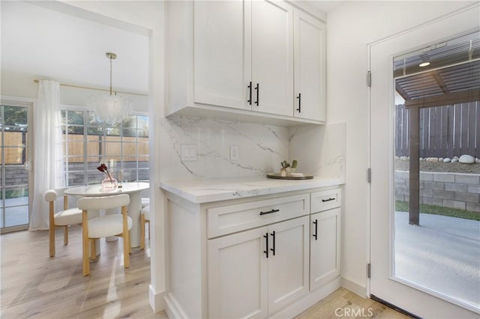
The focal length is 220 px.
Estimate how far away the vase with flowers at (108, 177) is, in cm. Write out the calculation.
Endpoints: (98, 164), (114, 189)
Actual size ~ 37.7 cm
Apparent size = sqrt((114 - 98)**2 + (189 - 164)**2) = 30 px
Distance from the camera = focal length * actual size / apparent size = 220 * 37.7 / 30 = 276.5 cm
